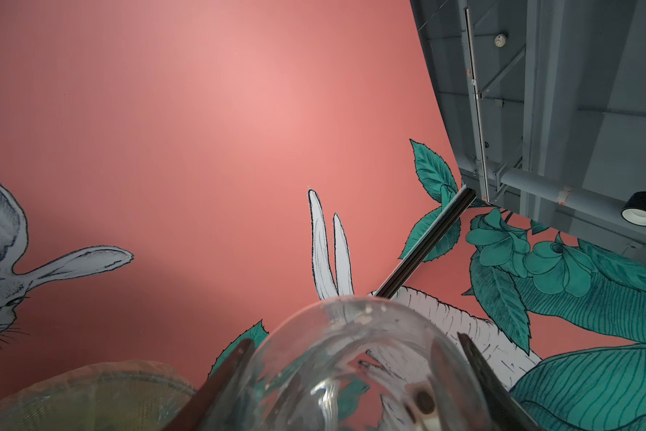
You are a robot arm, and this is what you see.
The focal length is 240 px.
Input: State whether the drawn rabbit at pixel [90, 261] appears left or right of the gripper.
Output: left
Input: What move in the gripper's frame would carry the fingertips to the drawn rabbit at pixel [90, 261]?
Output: 35.8 cm to the left, 12.8 cm down and 21.8 cm forward
